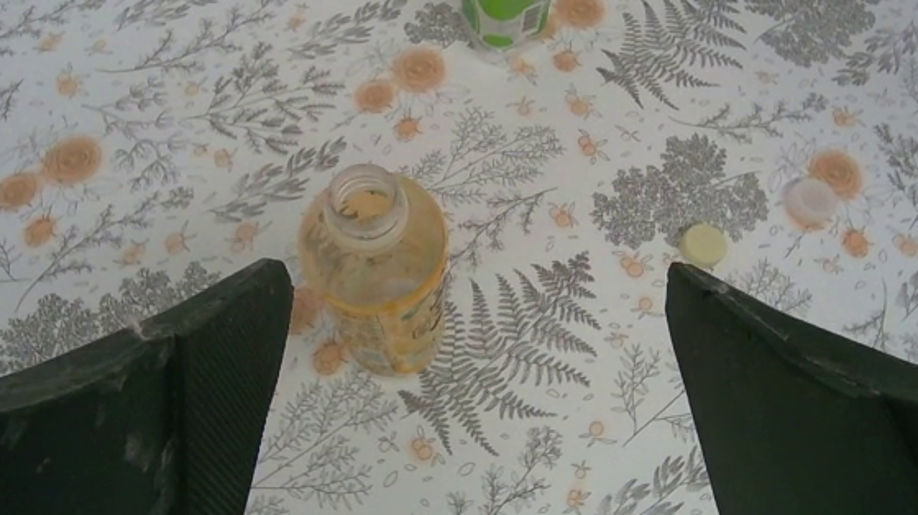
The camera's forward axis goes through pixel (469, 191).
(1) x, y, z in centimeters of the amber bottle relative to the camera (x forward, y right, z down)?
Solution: [24.5, -3.6, 2.8]
